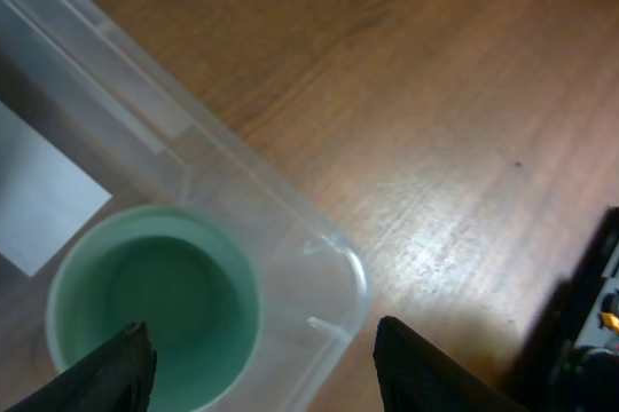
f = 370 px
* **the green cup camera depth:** 236 mm
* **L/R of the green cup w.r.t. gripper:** Left
